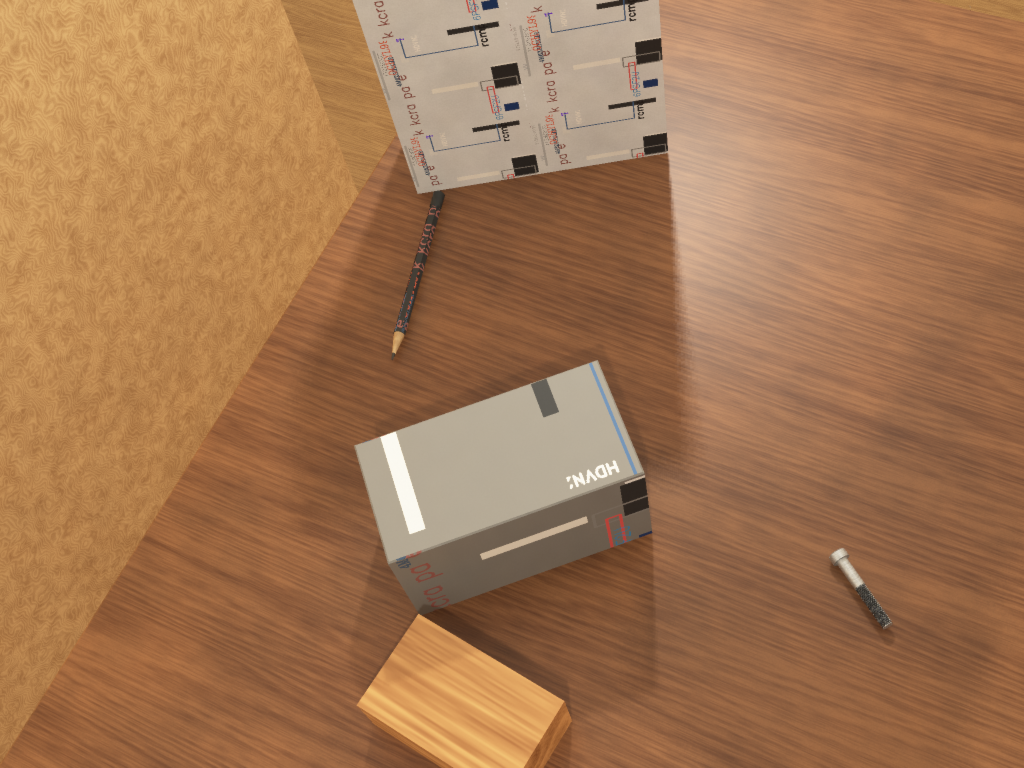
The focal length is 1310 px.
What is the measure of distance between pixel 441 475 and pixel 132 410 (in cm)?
62.9

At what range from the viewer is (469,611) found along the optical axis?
0.68 metres

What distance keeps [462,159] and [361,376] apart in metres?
0.15

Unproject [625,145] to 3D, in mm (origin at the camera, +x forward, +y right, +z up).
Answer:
(792, 69, 144)

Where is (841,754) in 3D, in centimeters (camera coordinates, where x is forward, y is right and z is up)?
(61.8, 15.5, -17.5)

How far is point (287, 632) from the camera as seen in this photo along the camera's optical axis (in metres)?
0.69

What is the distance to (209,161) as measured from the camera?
1163 millimetres

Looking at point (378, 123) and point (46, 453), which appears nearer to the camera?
point (46, 453)

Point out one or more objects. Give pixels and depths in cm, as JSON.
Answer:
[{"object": "box", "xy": [505, 488], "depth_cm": 62.5}, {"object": "pencil", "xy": [417, 270], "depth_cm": 77.8}]

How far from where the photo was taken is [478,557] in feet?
2.10

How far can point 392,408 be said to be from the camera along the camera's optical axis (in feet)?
2.44

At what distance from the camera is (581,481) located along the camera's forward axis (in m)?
0.62

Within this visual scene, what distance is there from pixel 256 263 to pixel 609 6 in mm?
675

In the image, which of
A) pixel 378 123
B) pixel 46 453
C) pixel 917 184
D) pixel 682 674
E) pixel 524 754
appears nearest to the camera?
pixel 524 754

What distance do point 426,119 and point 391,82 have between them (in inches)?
1.45

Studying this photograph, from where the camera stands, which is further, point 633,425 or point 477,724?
point 633,425

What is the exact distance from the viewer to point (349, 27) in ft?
6.92

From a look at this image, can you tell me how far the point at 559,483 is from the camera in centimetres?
62.3
